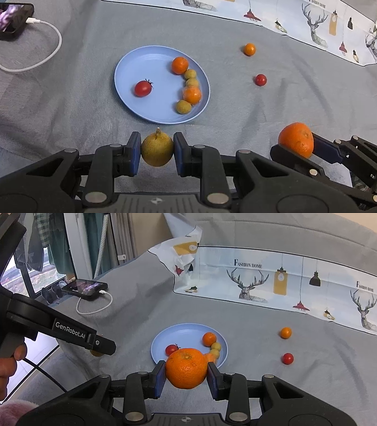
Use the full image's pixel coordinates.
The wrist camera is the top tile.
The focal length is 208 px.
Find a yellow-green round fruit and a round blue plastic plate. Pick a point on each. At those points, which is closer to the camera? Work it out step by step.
Yellow-green round fruit: at (157, 150), depth ≈ 12.5 cm
Round blue plastic plate: at (137, 68), depth ≈ 43.7 cm
Compare the depths: 12.5 < 43.7
Closer to the camera: yellow-green round fruit
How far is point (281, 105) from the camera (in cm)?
45.6
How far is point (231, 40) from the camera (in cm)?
57.7
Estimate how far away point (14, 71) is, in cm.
21.0
